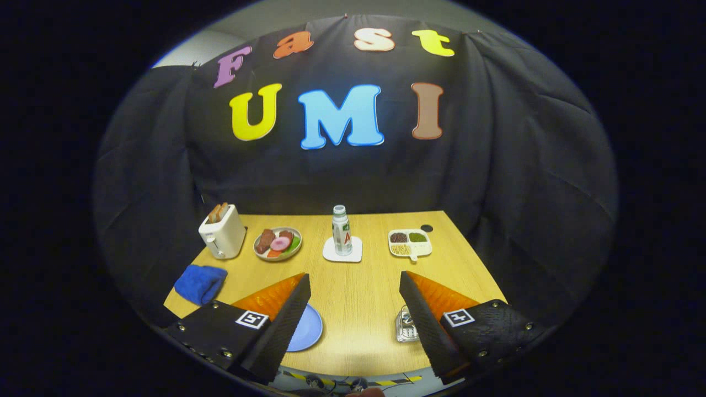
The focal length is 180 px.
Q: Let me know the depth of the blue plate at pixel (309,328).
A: 13.5 in
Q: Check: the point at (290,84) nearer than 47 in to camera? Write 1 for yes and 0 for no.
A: 1
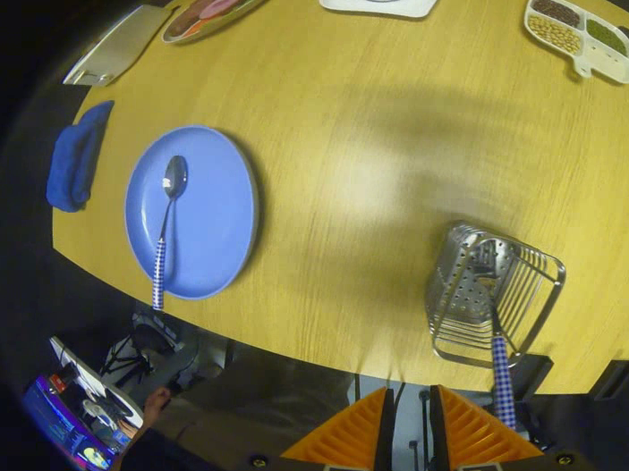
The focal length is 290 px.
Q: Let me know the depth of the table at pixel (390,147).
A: 10.5 in
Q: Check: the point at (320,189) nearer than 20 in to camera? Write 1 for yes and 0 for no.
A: 1
